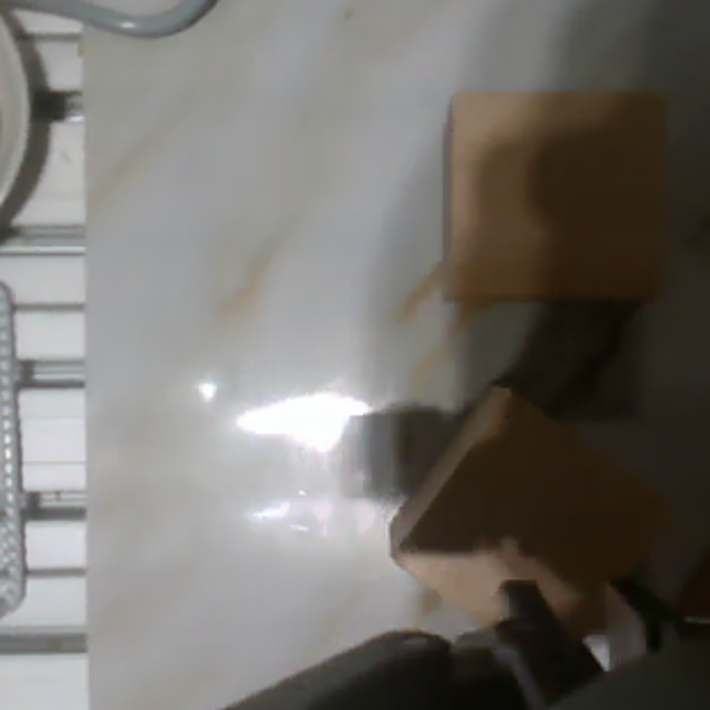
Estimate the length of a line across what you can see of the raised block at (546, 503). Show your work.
Physical size ≈ 5.9 cm
Edges: (472, 615), (586, 444)
Apparent size = sqrt((586 - 472)^2 + (615 - 444)^2) = 206 px
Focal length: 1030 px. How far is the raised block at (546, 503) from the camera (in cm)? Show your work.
Depth = focal length * physical size / apparent size = 1030 * 5.9 / 206 = 29.5 cm
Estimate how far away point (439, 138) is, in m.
0.350
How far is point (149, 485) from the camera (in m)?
0.354
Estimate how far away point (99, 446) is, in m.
0.354
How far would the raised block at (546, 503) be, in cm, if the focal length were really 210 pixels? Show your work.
Depth = focal length * physical size / apparent size = 210 * 5.9 / 206 = 6.0 cm
